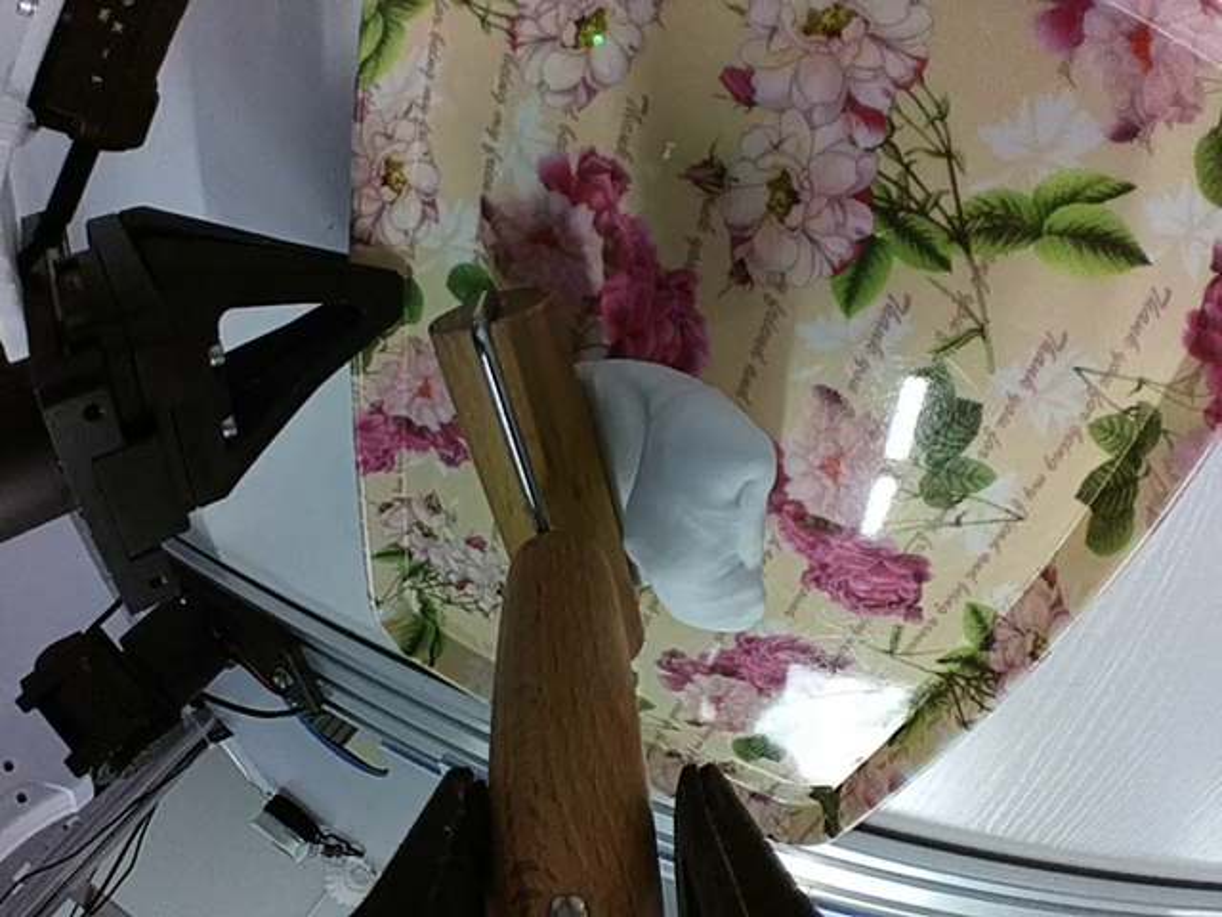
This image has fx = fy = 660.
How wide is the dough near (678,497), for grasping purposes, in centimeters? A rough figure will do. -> Around 4 cm across.
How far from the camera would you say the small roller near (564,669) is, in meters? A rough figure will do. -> I'd say 0.10 m.
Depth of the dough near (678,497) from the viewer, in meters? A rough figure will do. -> About 0.14 m.
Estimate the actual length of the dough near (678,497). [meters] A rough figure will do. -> 0.07 m end to end.
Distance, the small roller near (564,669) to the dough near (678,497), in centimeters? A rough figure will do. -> roughly 5 cm
